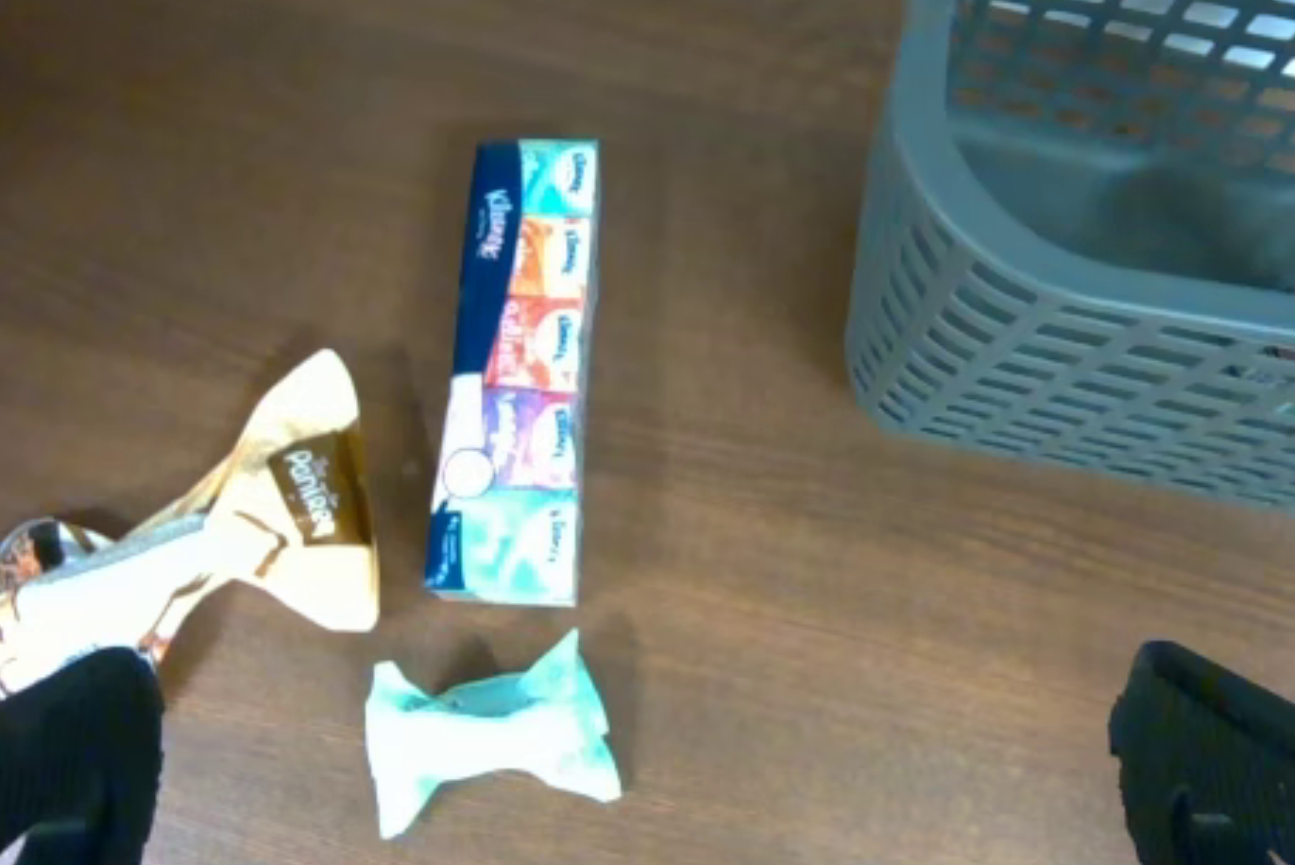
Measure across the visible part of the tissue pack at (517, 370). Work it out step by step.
Real span ≈ 6.9 cm
Edge pixels: (453, 366), (583, 375)
Span in pixels = √((583 - 453)² + (375 - 366)²) = 130 px
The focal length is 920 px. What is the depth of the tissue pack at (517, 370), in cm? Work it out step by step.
Distance = focal length × real span / span in pixels = 920 × 6.9 / 130 = 48.8 cm
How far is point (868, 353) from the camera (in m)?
0.48
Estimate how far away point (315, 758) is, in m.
0.47
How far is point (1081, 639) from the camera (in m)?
0.52
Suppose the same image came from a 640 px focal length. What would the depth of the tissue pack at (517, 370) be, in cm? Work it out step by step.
Distance = focal length × real span / span in pixels = 640 × 6.9 / 130 = 34.0 cm
